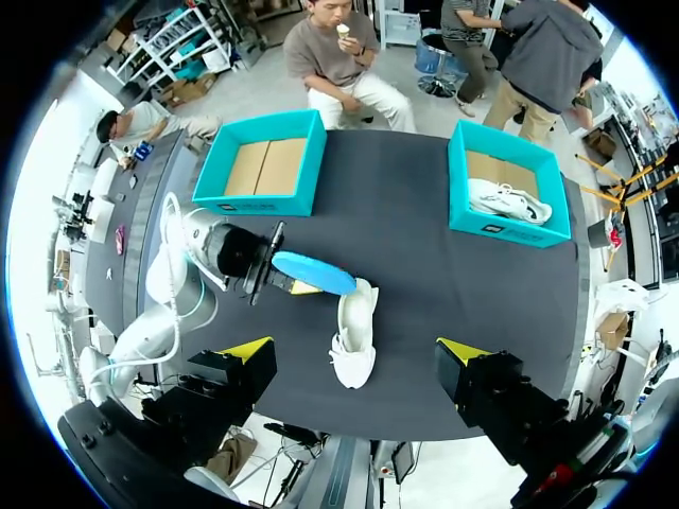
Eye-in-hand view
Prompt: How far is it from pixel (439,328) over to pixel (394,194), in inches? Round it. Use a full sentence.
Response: A straight line from pixel (439,328) to pixel (394,194) would be 16 in long.

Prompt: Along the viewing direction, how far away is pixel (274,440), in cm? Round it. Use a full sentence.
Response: The camera is separated from pixel (274,440) by 123 cm.

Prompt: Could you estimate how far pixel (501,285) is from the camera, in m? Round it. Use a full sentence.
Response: Seen from the camera, pixel (501,285) lies at a depth of 0.55 m.

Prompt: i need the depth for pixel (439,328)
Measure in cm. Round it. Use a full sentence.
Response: Pixel (439,328) is at a depth of 56 cm.

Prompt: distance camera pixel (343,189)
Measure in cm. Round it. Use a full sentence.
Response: The estimated depth of pixel (343,189) from the camera is 63 cm.

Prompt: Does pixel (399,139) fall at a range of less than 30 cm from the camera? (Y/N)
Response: N

